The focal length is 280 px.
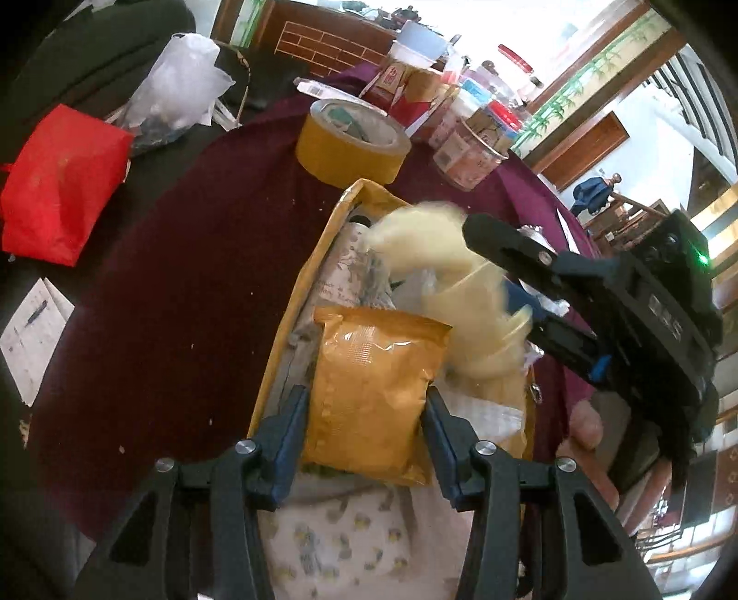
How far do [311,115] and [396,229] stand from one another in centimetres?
15.3

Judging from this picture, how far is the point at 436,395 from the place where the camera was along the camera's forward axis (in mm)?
109

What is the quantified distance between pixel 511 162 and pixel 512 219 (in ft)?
0.987

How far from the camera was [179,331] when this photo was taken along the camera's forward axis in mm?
134

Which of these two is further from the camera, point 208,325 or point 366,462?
point 208,325

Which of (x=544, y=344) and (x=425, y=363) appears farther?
(x=544, y=344)

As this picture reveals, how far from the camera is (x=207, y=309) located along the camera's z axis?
147 mm

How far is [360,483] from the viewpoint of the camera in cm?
12.2

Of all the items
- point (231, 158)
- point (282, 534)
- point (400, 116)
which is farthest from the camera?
point (400, 116)

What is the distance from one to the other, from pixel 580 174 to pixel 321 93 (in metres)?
5.081

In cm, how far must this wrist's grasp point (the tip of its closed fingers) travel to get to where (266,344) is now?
6.6

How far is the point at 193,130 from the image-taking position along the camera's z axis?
1.883ft

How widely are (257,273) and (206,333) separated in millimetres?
52

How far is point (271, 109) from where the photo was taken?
241 millimetres

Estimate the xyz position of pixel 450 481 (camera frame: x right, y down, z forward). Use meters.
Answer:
(0.026, 0.050, 0.073)

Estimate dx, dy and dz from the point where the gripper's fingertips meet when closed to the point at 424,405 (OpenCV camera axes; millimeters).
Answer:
(24, 0, -25)

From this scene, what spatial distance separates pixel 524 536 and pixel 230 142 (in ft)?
1.516

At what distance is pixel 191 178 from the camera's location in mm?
171

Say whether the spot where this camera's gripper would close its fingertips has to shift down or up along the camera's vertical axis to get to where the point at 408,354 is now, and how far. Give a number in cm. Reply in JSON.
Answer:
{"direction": "up", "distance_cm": 2.0}

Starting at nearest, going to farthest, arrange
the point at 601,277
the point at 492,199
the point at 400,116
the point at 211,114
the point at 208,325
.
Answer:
the point at 601,277 < the point at 208,325 < the point at 400,116 < the point at 492,199 < the point at 211,114

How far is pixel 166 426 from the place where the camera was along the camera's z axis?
0.365ft

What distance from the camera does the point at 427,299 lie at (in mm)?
137

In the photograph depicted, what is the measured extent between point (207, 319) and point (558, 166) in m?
5.136

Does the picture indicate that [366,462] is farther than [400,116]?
No

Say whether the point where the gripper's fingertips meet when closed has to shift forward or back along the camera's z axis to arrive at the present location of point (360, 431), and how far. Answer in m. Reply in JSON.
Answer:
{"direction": "back", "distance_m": 0.026}

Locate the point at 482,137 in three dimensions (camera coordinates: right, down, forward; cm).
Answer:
(14.7, -22.5, 28.0)

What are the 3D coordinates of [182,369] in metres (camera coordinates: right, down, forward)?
(-0.098, 0.028, 0.128)
